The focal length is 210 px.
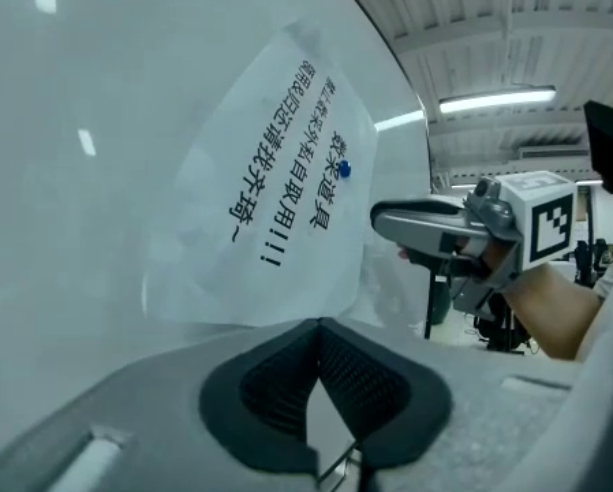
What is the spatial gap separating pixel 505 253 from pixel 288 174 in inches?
8.07

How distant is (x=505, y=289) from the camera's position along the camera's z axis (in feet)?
0.50

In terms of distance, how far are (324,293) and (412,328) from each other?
15.50 inches

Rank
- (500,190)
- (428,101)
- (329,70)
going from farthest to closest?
1. (428,101)
2. (329,70)
3. (500,190)

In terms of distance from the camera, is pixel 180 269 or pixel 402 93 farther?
pixel 402 93

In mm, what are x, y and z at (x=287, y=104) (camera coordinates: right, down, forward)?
(-18, -122, 154)

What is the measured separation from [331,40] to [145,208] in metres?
0.28

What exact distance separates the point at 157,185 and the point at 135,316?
0.234ft

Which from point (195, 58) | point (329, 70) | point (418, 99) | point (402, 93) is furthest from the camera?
point (418, 99)

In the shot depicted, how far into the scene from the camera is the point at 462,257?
168 mm

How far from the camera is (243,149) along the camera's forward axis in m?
0.13

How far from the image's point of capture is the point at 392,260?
345mm

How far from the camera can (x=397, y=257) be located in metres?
0.37

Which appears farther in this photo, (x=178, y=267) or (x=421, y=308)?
(x=421, y=308)

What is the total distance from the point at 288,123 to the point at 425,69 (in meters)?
2.37

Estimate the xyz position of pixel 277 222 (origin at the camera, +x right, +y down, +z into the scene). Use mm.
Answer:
(-23, -19, 160)

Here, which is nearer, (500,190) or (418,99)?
(500,190)

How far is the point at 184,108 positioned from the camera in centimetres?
9.8

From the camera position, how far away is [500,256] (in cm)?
14.3

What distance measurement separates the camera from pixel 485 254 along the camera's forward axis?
15.4 cm

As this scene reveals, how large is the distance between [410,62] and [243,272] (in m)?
2.37

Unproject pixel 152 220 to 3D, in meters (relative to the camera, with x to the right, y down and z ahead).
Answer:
(-0.083, -0.012, 0.096)

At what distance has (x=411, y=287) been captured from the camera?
443mm
